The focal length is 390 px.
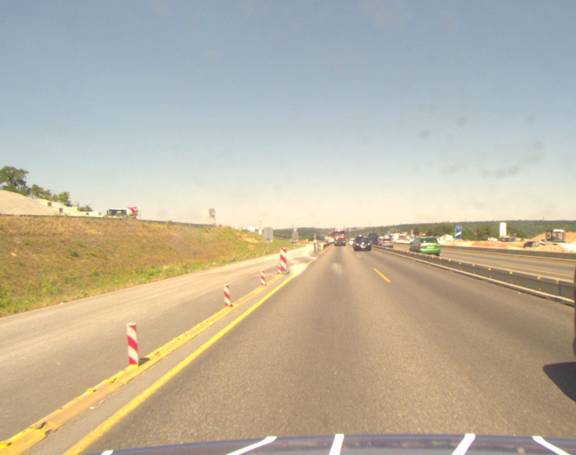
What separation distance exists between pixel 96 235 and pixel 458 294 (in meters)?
21.6

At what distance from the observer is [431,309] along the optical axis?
27.2 feet

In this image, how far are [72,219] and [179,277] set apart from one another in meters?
9.00

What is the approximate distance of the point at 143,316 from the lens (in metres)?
9.50

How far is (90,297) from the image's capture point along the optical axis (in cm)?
1375

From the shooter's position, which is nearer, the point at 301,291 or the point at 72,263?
the point at 301,291

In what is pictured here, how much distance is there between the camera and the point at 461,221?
42.7 meters

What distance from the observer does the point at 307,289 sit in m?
12.7

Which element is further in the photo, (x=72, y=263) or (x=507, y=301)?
(x=72, y=263)

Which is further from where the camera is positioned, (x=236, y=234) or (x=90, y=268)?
(x=236, y=234)

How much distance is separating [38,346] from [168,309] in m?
3.20

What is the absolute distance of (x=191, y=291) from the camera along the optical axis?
13723 mm

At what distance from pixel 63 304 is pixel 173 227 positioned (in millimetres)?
25685

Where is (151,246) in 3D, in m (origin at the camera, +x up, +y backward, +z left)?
(-1.40, -28.53, 9.23)

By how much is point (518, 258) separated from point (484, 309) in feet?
60.7

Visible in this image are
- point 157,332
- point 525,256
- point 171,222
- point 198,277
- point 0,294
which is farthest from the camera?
point 171,222

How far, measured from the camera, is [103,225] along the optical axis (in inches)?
1067

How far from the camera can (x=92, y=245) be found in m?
22.8

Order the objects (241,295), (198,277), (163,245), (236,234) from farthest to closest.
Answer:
1. (236,234)
2. (163,245)
3. (198,277)
4. (241,295)

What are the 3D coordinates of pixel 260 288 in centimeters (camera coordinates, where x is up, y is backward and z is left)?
(-192, -1226, 77)

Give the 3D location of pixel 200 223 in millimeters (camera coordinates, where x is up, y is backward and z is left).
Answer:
(350, -46313, 9665)

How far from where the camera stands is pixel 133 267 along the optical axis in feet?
75.2

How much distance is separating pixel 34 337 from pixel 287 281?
28.8 feet
